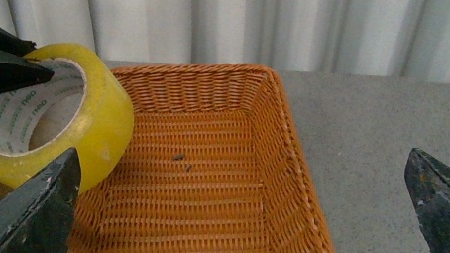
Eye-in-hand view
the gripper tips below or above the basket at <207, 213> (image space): Above.
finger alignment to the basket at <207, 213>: Left: 0.4 cm, then down: 26.1 cm.
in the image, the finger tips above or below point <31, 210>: Above.
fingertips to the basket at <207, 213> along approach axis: 20.0 cm.
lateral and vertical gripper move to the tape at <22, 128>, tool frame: Left: 15.7 cm, then down: 13.4 cm.
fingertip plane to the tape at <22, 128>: 17.9 cm.
